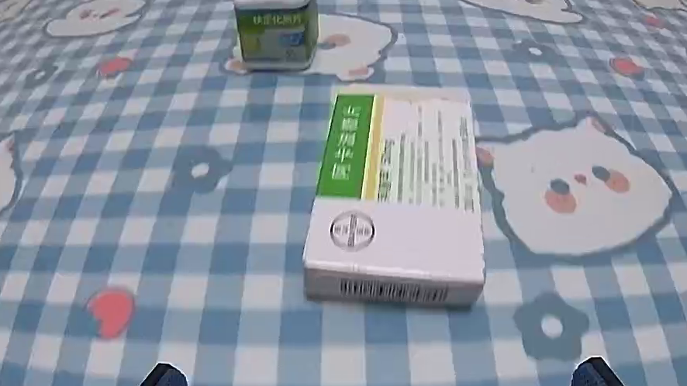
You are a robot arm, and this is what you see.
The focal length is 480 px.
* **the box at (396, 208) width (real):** 6.0cm
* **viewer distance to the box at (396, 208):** 16.9cm
